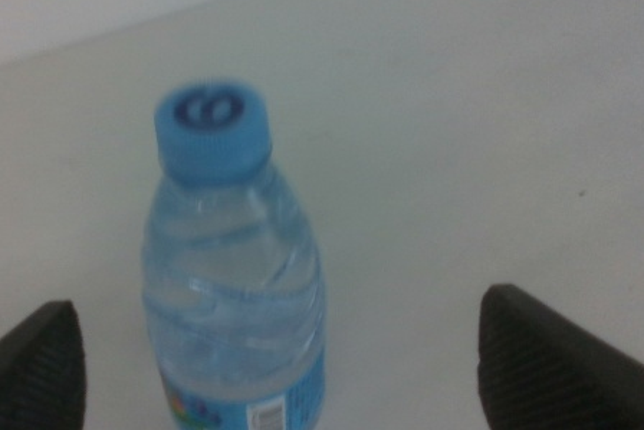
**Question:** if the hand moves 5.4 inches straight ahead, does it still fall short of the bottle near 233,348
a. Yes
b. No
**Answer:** b

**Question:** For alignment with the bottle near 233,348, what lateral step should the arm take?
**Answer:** 1.4 centimetres left

